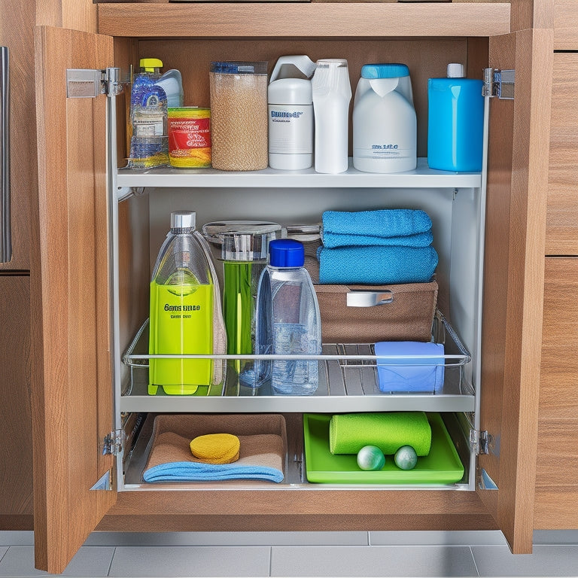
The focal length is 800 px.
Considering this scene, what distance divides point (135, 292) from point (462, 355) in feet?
1.79

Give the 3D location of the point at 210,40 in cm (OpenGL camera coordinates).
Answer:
(-14, 43, -139)

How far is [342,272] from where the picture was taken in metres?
1.30

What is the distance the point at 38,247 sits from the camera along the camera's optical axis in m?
0.89

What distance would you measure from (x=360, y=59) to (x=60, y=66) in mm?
653

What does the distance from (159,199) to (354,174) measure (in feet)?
1.50

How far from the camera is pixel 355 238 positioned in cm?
131

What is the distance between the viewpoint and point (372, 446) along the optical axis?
123cm

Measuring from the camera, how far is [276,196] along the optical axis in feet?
4.83

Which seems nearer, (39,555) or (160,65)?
(39,555)

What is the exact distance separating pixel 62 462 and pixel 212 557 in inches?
22.1

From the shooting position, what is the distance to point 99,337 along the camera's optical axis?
3.46ft

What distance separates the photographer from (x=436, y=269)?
4.86 ft

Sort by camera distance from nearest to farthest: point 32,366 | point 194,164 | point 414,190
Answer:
point 32,366, point 194,164, point 414,190

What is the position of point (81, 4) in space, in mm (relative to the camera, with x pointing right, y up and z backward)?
(-263, 362, -1016)

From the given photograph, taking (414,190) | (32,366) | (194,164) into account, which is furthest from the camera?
(414,190)

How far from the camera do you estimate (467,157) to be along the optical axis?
1.17 meters

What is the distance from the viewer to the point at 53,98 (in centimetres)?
87

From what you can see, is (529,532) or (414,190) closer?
(529,532)

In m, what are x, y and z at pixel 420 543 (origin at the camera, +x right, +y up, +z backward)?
(0.23, -0.45, -1.42)

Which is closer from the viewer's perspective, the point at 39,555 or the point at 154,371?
the point at 39,555

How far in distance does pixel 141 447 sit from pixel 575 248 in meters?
0.74

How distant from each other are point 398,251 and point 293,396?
0.31 m
